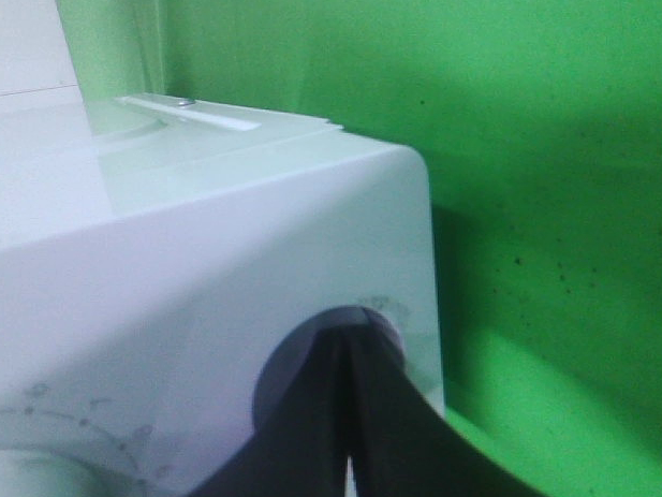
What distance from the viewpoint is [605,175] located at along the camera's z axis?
9.2 centimetres

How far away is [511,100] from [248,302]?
0.064 metres

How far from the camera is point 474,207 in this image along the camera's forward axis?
0.397 ft

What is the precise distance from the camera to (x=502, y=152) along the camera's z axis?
11.0 cm

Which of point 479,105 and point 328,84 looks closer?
point 479,105

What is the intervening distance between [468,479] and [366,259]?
0.168 feet

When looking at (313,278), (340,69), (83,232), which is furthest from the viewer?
(340,69)

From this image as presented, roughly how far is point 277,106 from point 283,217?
0.350ft

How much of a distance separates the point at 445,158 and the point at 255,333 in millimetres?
59

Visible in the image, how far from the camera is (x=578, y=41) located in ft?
0.293

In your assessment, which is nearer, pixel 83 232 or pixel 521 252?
pixel 83 232

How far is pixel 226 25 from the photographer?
21.4 cm

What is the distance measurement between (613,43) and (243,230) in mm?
68

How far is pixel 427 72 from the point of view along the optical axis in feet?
0.396

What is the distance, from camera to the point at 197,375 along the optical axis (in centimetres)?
9.7

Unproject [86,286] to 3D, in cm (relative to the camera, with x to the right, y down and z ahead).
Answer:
(-3.8, 0.6, 8.4)

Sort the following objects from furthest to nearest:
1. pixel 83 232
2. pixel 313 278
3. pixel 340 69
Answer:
pixel 340 69 > pixel 313 278 > pixel 83 232

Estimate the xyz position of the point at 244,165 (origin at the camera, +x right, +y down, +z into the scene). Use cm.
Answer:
(-1.8, -1.7, 11.1)

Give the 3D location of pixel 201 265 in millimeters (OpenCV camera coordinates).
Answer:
(-22, 3, 93)

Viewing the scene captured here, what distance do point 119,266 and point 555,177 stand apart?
0.079 meters

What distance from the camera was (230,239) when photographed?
0.094 meters

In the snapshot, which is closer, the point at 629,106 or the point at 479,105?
the point at 629,106

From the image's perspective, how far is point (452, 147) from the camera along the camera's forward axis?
12.1 centimetres
